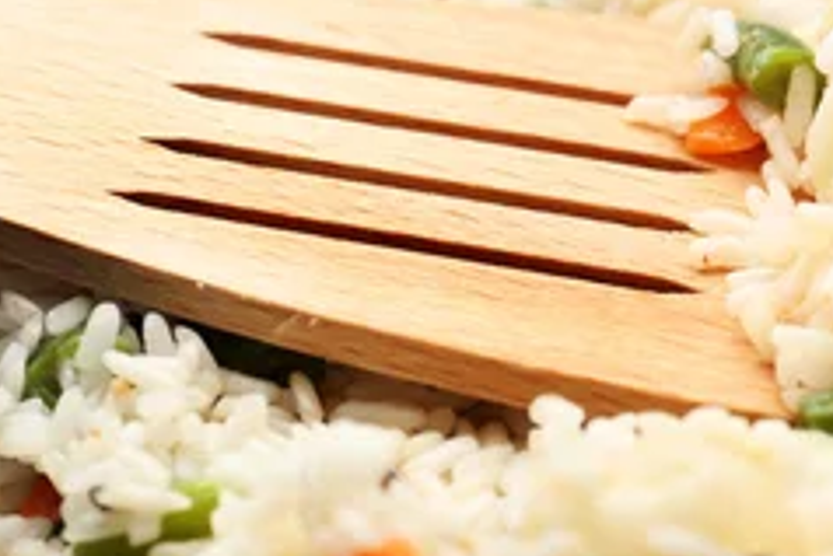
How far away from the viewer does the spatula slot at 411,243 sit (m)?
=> roughly 0.40m
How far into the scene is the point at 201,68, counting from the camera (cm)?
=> roughly 42cm
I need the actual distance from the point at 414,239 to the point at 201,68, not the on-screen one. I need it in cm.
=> roughly 4cm
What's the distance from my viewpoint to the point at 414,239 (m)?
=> roughly 0.39m
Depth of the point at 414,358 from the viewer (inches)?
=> roughly 15in
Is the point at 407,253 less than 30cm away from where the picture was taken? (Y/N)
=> N
